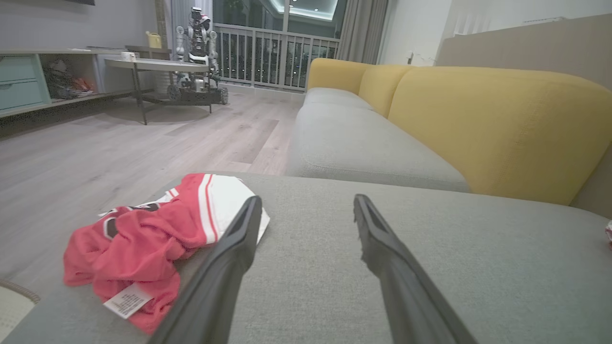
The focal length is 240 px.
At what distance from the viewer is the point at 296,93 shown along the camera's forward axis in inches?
140.87

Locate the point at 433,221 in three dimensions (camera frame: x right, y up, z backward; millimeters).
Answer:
(215, -95, -385)

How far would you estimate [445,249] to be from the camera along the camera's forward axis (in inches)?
12.76

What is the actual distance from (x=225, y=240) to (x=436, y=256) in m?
0.32

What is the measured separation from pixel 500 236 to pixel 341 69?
2.53 metres

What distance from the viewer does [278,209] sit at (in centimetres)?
37.8

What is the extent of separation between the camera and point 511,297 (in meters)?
0.26

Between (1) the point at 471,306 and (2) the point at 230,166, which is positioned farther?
(2) the point at 230,166

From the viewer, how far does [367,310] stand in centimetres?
23.5

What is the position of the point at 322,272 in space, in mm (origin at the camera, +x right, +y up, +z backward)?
(21, -125, -272)

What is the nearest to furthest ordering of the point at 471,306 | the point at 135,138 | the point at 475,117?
the point at 471,306, the point at 475,117, the point at 135,138

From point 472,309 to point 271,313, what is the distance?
0.22 metres

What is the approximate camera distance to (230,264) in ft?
0.23

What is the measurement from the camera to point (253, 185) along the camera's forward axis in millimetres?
446

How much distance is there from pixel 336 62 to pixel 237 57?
1789mm

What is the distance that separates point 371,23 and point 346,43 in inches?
16.60

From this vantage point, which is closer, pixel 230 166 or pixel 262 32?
pixel 230 166

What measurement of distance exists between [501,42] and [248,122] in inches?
73.86

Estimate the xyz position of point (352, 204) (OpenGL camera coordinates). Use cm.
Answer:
(8.4, -7.0, -41.4)

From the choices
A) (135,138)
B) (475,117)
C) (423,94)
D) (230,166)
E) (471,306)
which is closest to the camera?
(471,306)

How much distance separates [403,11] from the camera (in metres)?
2.48

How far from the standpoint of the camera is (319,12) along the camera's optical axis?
3.35 metres
